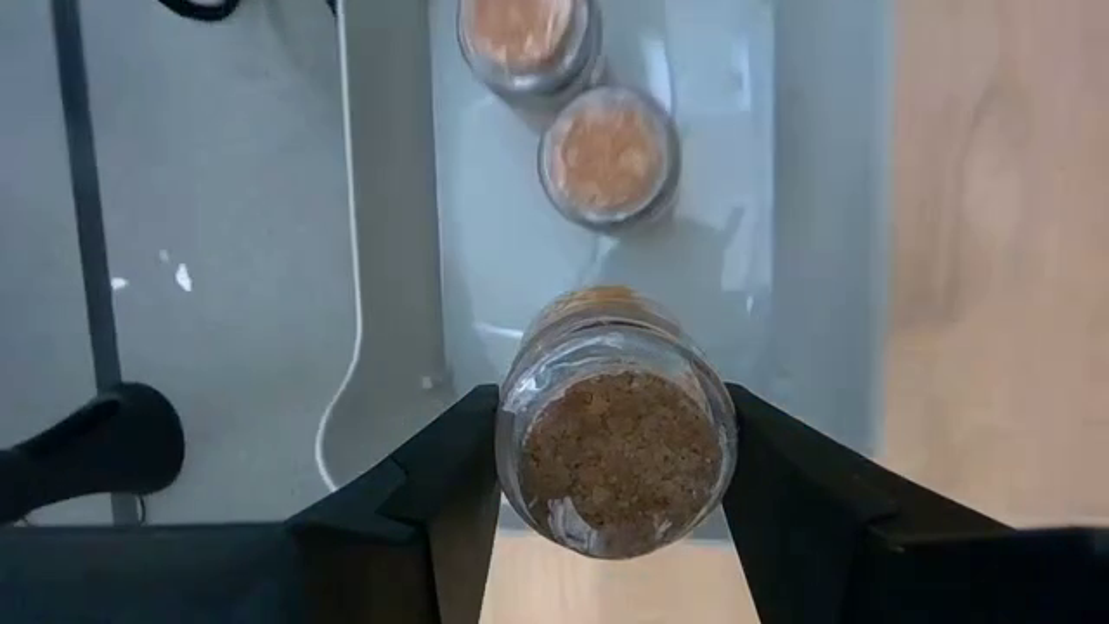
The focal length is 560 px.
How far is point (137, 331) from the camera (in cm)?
125.3
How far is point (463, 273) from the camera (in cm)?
21.3
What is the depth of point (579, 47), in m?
0.149
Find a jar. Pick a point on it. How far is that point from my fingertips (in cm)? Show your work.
Where the fingertips would meet: at (611, 415), depth ≈ 11.0 cm
Jar: at (617, 413), depth ≈ 8.3 cm
Forward = object depth - fingertip depth = 8.3 - 11.0 = -2.7 cm
Right of the fingertips ≈ -0.1 cm
Down from the fingertips ≈ -0.5 cm
Distance = √(forward² + right² + down²) = √((-2.7)² + (-0.1)² + (-0.5)²) = 2.7 cm
